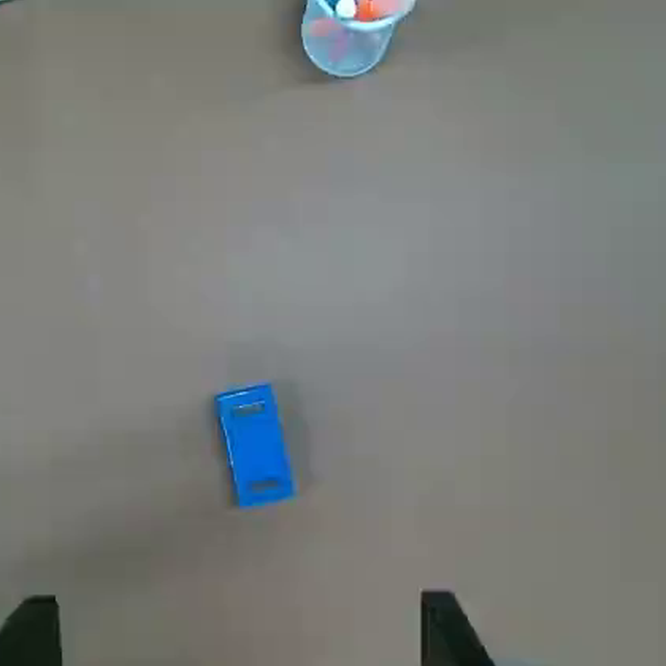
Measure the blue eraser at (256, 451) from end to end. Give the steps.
True size ~ 10.6 cm
Edge pixels: (242, 389), (267, 501)
Apparent size = sqrt((267 - 242)**2 + (501 - 389)**2) = 115 px
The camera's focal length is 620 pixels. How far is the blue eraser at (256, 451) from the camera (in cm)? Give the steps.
Distance = focal length * true size / apparent size = 620 * 10.6 / 115 = 57.1 cm
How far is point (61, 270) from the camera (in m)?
0.58
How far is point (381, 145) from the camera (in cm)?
57.7
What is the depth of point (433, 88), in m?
0.57
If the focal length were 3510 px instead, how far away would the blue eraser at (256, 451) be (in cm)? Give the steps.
Distance = focal length * true size / apparent size = 3510 * 10.6 / 115 = 323.5 cm
